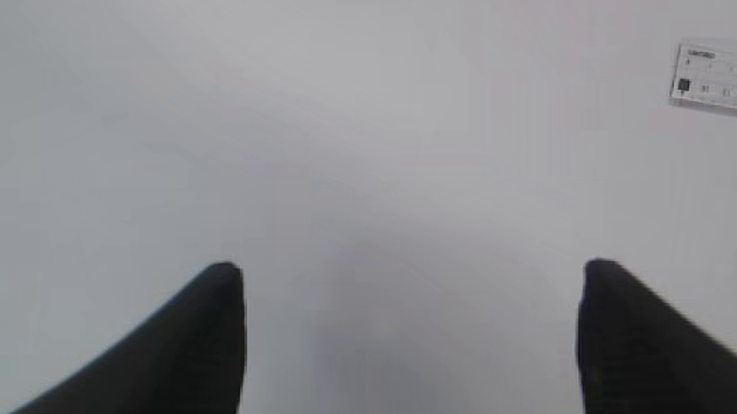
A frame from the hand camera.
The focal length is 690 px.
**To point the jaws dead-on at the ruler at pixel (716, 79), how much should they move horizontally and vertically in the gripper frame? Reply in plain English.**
The gripper should go 5.6 in to the right and 0.8 in down.

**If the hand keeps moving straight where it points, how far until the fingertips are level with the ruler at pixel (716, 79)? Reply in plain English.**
The ruler at pixel (716, 79) is 8.1 in ahead.

